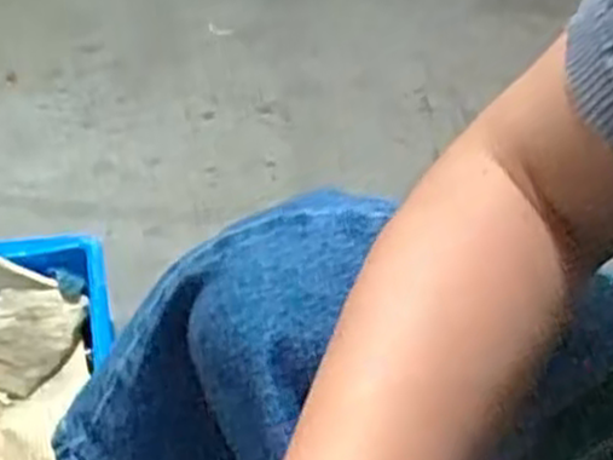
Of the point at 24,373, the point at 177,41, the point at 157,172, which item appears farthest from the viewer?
the point at 177,41

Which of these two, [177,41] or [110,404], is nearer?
[110,404]

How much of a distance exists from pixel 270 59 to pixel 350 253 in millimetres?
1018

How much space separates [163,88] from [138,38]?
0.296 feet

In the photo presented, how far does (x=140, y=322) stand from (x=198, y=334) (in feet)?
0.147

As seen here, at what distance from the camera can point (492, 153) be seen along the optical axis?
1.145 ft

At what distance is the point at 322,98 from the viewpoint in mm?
1337

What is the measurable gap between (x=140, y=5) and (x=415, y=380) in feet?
3.884

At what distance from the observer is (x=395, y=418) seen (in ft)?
0.968

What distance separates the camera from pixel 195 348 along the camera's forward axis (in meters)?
0.436

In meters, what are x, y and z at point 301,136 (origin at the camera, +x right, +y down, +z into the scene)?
(-0.006, -0.124, 1.264)

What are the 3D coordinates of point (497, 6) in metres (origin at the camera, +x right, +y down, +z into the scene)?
(0.313, -0.365, 1.556)

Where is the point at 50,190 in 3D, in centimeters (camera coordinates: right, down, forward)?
(-31.6, -4.8, 117.8)

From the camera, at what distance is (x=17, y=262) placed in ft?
3.046

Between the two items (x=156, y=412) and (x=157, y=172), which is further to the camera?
(x=157, y=172)

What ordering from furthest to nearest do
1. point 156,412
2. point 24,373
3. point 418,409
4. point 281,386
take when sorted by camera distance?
point 24,373 → point 156,412 → point 281,386 → point 418,409

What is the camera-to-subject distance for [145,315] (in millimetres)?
452

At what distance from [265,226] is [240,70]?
1066mm

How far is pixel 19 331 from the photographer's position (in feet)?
2.978

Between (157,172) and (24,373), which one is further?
(157,172)

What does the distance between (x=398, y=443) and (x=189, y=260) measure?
0.544ft

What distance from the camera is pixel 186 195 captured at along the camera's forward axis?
1.166m

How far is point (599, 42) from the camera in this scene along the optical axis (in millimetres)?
310
